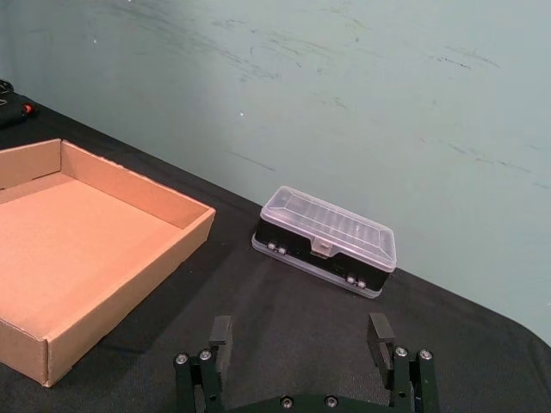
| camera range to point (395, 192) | 26.7 inches |
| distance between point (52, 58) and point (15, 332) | 36.1 inches |
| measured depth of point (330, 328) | 12.4 inches |
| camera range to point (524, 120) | 22.1 inches |
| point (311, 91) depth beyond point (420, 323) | 11.7 inches |
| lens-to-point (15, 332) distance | 7.1 inches |
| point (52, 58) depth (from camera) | 33.7 inches |
